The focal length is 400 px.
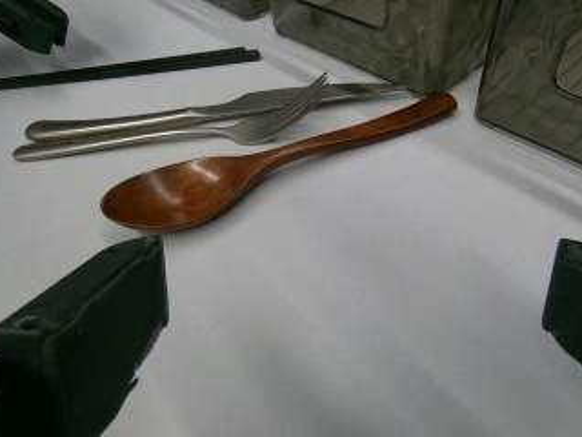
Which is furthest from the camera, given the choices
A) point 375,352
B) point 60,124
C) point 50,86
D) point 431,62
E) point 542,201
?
point 50,86

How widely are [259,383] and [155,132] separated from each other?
0.523ft

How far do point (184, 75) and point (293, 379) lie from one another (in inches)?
8.87

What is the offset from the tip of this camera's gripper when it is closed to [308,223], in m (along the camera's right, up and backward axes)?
(-0.008, 0.004, -0.064)

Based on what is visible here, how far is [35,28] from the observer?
0.901 feet

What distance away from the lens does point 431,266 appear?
151 millimetres

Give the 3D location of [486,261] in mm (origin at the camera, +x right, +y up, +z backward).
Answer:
(75, -16, -147)

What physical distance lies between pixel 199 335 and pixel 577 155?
0.180 metres

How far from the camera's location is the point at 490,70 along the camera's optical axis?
0.182 m

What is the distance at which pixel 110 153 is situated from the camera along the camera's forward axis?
23.4 cm

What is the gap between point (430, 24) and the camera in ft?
0.625

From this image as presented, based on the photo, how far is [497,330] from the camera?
13.0 centimetres

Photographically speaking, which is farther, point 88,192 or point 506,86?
point 88,192

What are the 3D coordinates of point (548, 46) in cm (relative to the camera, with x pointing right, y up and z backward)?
(10.6, 7.1, -15.6)

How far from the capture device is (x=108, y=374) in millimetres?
65

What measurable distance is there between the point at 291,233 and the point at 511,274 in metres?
0.089

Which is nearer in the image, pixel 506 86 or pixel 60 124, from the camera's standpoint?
pixel 506 86

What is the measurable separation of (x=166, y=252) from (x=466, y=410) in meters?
0.133

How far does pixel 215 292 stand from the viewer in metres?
0.161

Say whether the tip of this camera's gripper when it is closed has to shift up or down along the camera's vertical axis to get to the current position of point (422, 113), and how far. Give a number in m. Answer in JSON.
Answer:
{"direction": "up", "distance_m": 0.061}

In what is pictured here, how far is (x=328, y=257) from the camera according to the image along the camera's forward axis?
0.532 ft

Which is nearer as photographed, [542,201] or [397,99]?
[542,201]

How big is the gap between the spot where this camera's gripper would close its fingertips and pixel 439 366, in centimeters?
5.6

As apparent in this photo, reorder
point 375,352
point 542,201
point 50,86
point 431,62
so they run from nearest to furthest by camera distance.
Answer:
point 375,352 → point 542,201 → point 431,62 → point 50,86

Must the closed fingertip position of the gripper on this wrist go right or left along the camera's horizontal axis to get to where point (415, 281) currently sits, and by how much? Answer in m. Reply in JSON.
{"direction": "right", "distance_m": 0.032}

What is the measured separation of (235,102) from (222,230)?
0.308ft

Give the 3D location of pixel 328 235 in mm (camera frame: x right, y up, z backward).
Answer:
(16, -7, -169)
